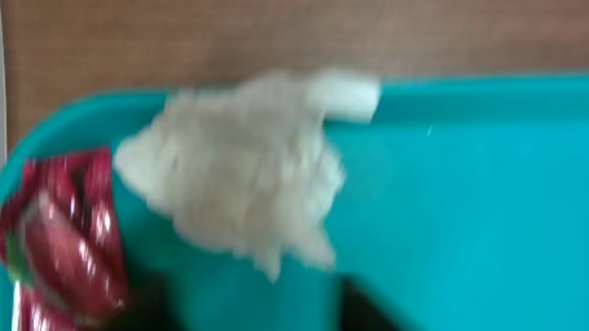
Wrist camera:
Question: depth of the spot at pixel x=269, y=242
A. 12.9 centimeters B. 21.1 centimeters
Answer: A

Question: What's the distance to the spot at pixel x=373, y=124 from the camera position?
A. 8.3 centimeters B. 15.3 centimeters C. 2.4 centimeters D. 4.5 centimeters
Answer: B

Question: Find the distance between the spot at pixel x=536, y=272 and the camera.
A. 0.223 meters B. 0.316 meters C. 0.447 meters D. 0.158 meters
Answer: D

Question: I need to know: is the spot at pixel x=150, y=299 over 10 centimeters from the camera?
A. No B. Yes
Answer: A

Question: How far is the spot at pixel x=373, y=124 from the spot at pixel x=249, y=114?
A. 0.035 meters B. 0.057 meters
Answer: B

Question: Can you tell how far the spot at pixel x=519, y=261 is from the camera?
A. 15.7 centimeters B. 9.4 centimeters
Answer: A

